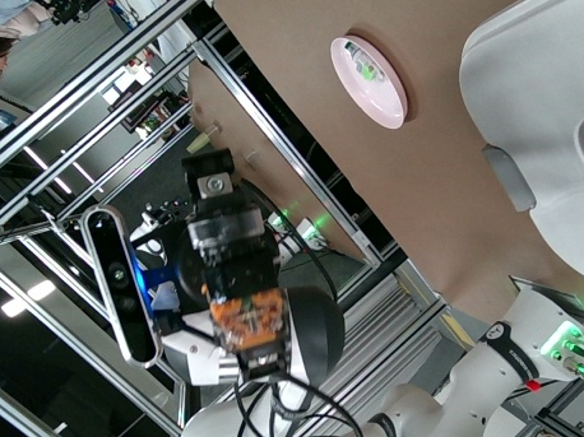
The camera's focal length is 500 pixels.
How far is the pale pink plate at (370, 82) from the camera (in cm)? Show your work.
Real size ≈ 17.8 cm
Opposite edges: (339, 37), (402, 124)
Size in pixels = √((402 − 339)² + (124 − 37)²) = 107 px
Depth = focal length × real size / size in pixels = 500 × 17.8 / 107 = 83.2 cm
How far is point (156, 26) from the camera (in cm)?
128.9
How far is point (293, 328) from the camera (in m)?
0.381
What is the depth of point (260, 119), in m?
2.081
